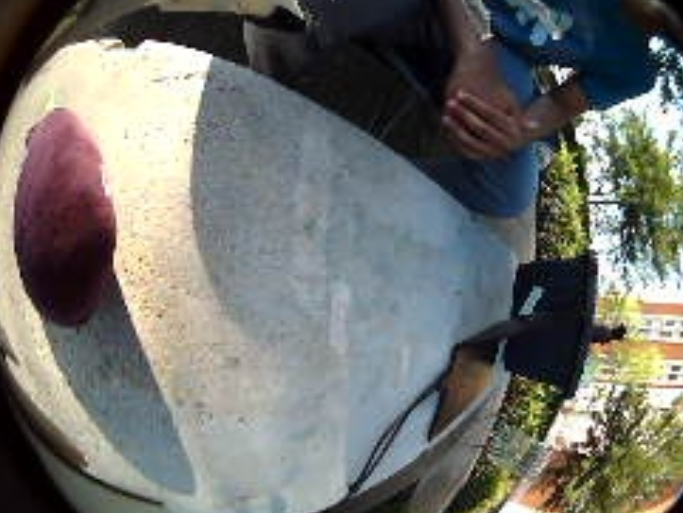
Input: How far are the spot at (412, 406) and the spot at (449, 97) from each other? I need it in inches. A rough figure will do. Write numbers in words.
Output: eighteen inches
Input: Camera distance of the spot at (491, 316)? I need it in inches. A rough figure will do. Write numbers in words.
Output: nineteen inches
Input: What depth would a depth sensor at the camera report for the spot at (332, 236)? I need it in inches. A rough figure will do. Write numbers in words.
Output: eight inches
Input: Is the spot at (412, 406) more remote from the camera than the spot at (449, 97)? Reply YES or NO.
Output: YES
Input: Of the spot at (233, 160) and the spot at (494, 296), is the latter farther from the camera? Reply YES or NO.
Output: YES
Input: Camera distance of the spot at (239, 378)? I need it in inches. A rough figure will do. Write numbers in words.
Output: six inches
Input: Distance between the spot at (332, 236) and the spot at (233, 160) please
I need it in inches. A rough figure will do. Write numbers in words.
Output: four inches
